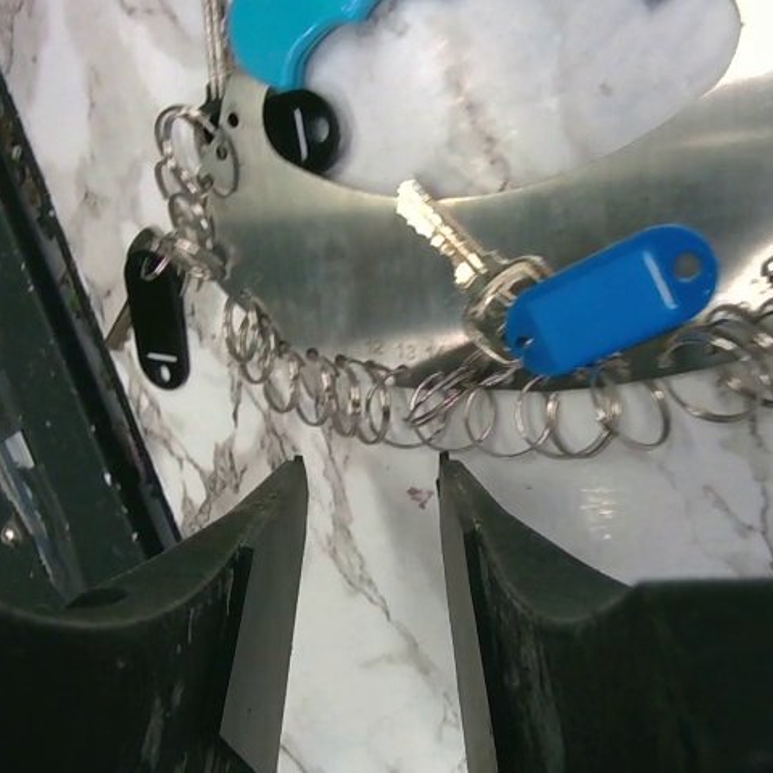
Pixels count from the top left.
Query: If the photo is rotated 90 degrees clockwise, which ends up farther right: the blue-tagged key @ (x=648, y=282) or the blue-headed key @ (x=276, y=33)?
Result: the blue-headed key
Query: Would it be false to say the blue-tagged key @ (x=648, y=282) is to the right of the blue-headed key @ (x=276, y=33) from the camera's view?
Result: no
